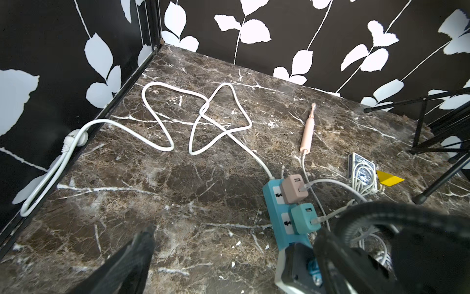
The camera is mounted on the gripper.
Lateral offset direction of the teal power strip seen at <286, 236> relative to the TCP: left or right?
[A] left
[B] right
B

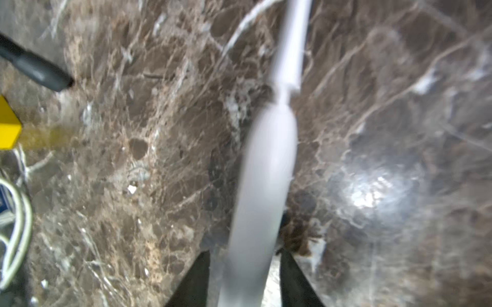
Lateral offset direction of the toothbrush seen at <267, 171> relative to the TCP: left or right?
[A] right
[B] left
A

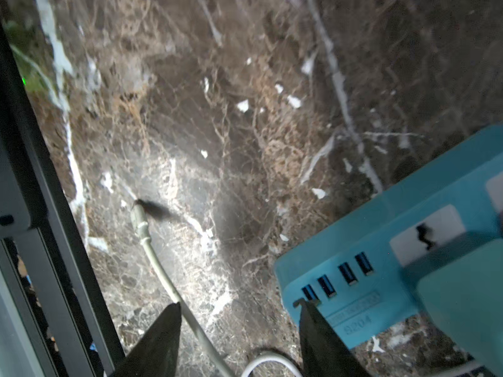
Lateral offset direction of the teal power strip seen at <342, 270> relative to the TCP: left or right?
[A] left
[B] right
B

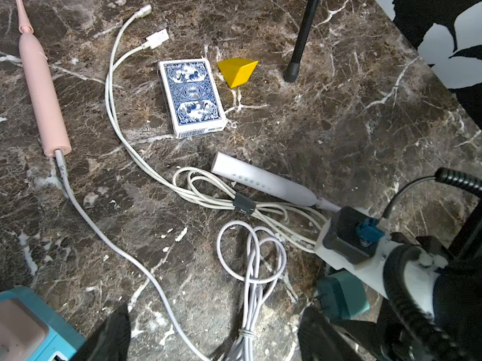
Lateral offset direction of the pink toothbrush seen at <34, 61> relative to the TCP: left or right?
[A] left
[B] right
A

